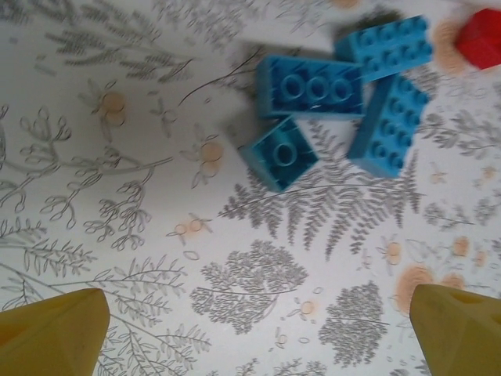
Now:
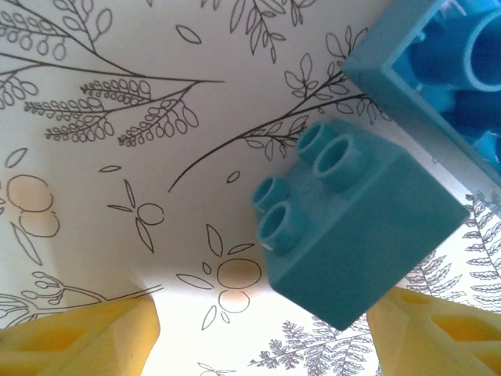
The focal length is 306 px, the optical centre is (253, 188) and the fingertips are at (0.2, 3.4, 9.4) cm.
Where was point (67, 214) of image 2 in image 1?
[130, 113]
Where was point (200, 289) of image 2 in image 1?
[191, 161]
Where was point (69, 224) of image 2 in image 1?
[130, 119]
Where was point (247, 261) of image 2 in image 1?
[216, 145]
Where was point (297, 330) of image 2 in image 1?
[243, 190]
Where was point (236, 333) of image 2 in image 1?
[210, 191]
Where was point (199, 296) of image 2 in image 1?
[190, 165]
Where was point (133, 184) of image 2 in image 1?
[163, 101]
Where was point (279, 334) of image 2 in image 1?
[233, 193]
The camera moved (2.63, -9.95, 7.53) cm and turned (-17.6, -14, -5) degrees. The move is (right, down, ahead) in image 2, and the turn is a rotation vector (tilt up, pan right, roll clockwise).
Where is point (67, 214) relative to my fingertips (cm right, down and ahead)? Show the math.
In image 1: (130, 113)
Lens distortion: small
Without the rotation = (130, 113) rotated by (17.6, 14, 5) degrees = (212, 2)
Shift in y = 2 - 214 = -212 px
Pixels from centre = 2 - 188 = -186 px
Depth = (focal length * move down - pixels from centre * move ahead) / shift = (306 * (-9.95) - (-186) * 7.53) / (-212) = (-3044.7 - (-1400.58)) / (-212) = -1644.12 / (-212) = 7.8 cm
Right of the camera = (x - centre x) * depth / focal length = (67 - 253) * 7.8 / 306 = -4.7 cm
Down from the camera = (y - centre y) * depth / focal length = (214 - 188) * 7.8 / 306 = 0.7 cm
From the fingertips = (right, down, depth) - fingertips = (-4.7, 0.7, 7.8) - (0.2, 3.4, 9.4) = (-4.9, -2.7, -1.6) cm
If I closed now, would that point be between the fingertips? no
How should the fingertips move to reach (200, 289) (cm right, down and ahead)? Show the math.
In image 1: (191, 161)
Lens distortion: small
Without the rotation = (191, 161) rotated by (17.6, 14, 5) degrees = (272, 59)
Shift in y = 59 - 289 = -230 px
Pixels from centre = 59 - 188 = -129 px
Depth = (focal length * move down - pixels from centre * move ahead) / shift = (306 * (-9.95) - (-129) * 7.53) / (-230) = (-3044.7 - (-971.37)) / (-230) = -2073.33 / (-230) = 9.0 cm
Right of the camera = (x - centre x) * depth / focal length = (200 - 253) * 9.0 / 306 = -1.6 cm
Down from the camera = (y - centre y) * depth / focal length = (289 - 188) * 9.0 / 306 = 3.0 cm
From the fingertips = (right, down, depth) - fingertips = (-1.6, 3.0, 9.0) - (0.2, 3.4, 9.4) = (-1.8, -0.4, -0.4) cm
If I closed now, would that point be between the fingertips? yes
